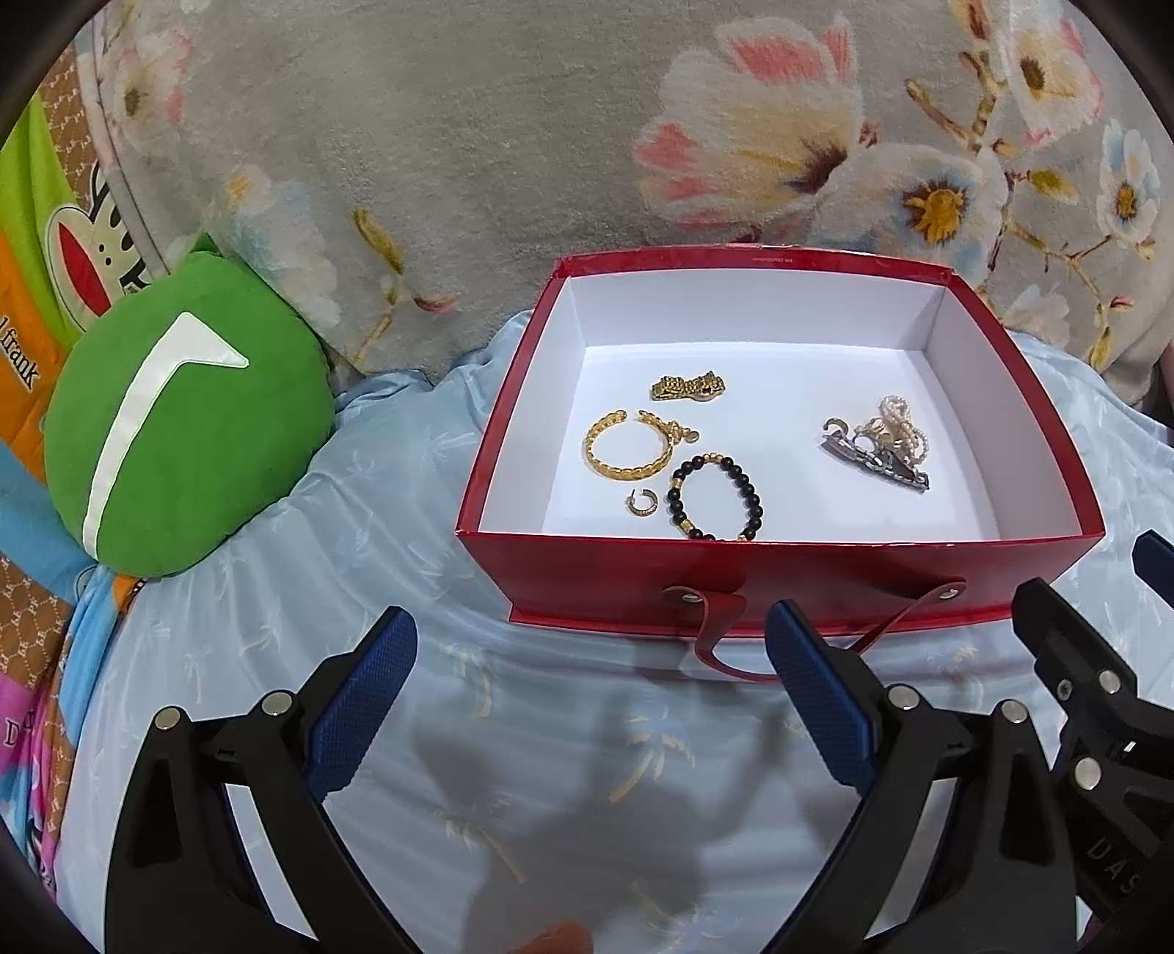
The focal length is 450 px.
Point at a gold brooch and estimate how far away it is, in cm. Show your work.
Location: (686, 387)
Opposite edges: (650, 392), (725, 385)
Apparent size = sqrt((725 - 650)^2 + (392 - 385)^2) = 75 px
Physical size: about 5.7 cm
Distance = focal length * physical size / apparent size = 450 * 5.7 / 75 = 34.2 cm
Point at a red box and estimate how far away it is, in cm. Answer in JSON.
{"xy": [734, 576], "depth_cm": 16.9}
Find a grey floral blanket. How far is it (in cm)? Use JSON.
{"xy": [513, 132], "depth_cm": 25.1}
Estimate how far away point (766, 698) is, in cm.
18.8
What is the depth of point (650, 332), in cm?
36.4
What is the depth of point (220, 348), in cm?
30.0
